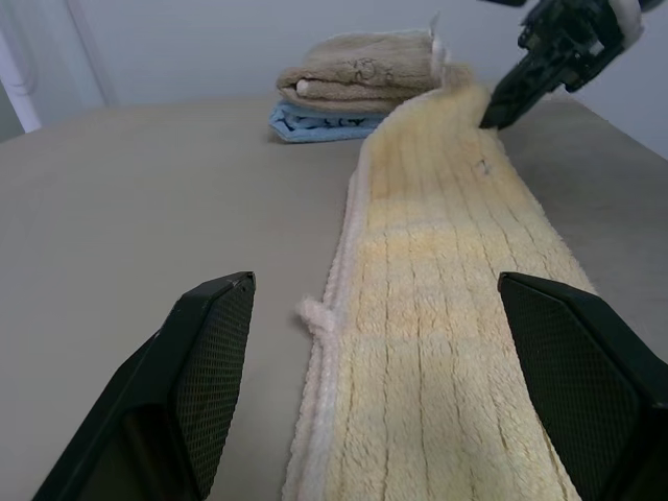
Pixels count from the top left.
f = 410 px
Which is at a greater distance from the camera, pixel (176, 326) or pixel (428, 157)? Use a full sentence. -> Of pixel (176, 326) and pixel (428, 157), the one with the larger depth is pixel (428, 157).
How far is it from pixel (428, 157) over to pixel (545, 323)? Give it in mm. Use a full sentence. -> The 3D distance between pixel (428, 157) and pixel (545, 323) comes to 237 mm.
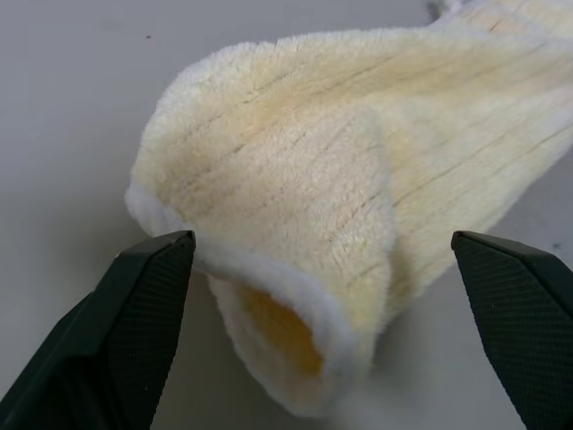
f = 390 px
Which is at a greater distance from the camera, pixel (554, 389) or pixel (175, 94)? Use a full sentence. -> Of pixel (554, 389) and pixel (175, 94), the one with the larger depth is pixel (175, 94).
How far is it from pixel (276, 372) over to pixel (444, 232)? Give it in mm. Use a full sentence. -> The 3D distance between pixel (276, 372) and pixel (444, 232) comes to 73 mm.
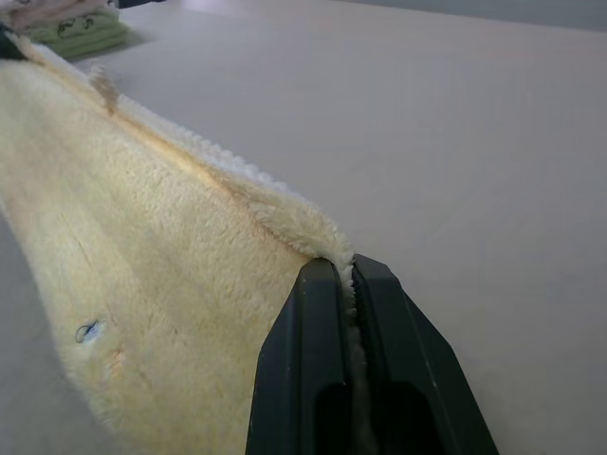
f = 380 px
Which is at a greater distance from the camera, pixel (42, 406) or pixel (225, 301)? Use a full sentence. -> Of pixel (42, 406) and pixel (225, 301), the one with the larger depth is pixel (42, 406).
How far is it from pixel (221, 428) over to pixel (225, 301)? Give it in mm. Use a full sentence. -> The 3D distance between pixel (221, 428) and pixel (225, 301) comes to 30 mm.
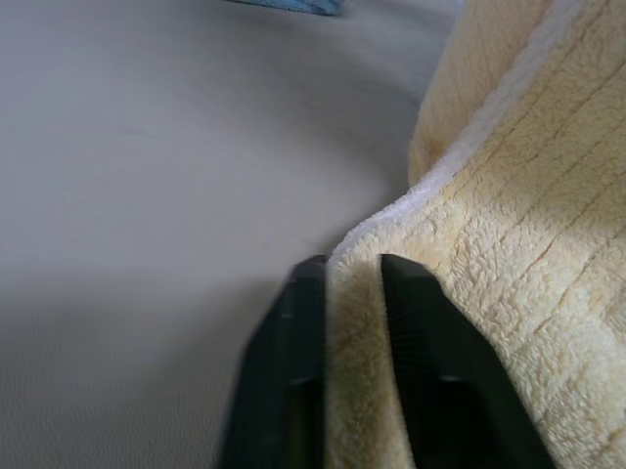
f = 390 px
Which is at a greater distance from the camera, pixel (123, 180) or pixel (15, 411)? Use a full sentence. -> Of pixel (123, 180) and pixel (15, 411), the one with the larger depth is pixel (123, 180).
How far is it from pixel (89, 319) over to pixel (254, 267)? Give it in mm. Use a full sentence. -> The 3D distance between pixel (89, 319) and pixel (254, 267) comes to 46 mm.
